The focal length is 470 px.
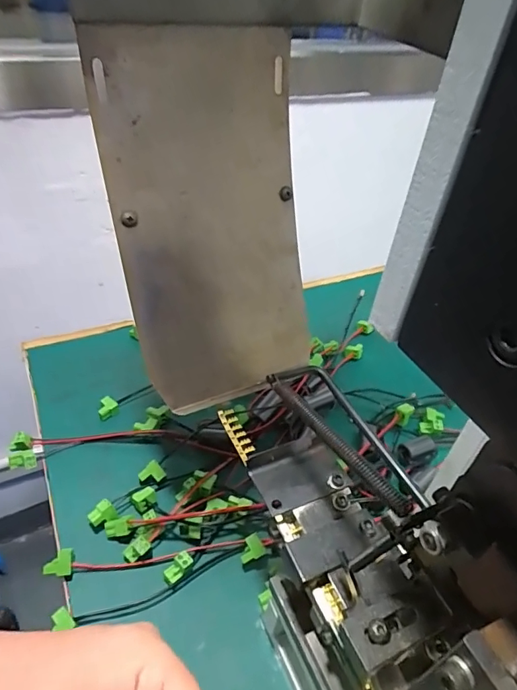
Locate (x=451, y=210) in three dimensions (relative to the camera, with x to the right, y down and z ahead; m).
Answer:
(0.044, -0.031, 0.107)

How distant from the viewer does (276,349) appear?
1.079 ft

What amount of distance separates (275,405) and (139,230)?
20.2 centimetres

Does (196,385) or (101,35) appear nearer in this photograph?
(101,35)

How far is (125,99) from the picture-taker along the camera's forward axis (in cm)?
25.8

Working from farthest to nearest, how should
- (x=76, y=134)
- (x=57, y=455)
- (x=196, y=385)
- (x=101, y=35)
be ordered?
(x=76, y=134)
(x=57, y=455)
(x=196, y=385)
(x=101, y=35)

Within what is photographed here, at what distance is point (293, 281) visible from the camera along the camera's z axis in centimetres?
32.8

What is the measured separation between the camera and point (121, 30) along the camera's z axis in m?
0.229

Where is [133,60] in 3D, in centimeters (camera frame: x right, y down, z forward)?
(-6.6, -14.9, 24.6)

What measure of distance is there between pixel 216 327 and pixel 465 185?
221mm

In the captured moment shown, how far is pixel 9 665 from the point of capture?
205 millimetres

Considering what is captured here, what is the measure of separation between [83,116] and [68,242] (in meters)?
0.205

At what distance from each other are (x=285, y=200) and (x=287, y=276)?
51 millimetres

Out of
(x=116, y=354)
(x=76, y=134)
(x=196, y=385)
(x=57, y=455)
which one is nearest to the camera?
(x=196, y=385)

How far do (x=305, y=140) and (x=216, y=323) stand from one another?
14.3 centimetres

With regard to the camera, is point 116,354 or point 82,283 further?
point 82,283

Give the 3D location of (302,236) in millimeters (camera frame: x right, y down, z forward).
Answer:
(43, -106, 457)

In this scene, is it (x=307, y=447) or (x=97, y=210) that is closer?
(x=307, y=447)

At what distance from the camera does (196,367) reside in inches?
11.91

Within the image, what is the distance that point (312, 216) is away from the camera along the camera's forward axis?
429 millimetres

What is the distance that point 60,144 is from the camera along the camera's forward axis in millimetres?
627

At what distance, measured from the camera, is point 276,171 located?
1.001ft

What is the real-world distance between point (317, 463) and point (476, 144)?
0.674 ft
